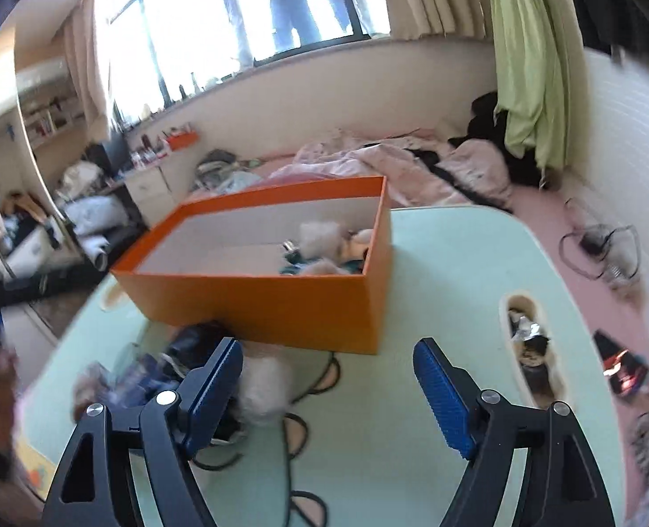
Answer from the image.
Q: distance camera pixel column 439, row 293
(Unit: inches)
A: 7.7
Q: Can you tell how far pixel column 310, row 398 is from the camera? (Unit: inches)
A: 5.9
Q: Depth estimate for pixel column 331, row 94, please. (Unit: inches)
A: 47.7
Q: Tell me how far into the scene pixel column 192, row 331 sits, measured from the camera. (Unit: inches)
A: 6.1
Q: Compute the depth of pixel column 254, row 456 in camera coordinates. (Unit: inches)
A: 4.9
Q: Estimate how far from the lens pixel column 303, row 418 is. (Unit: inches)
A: 5.5
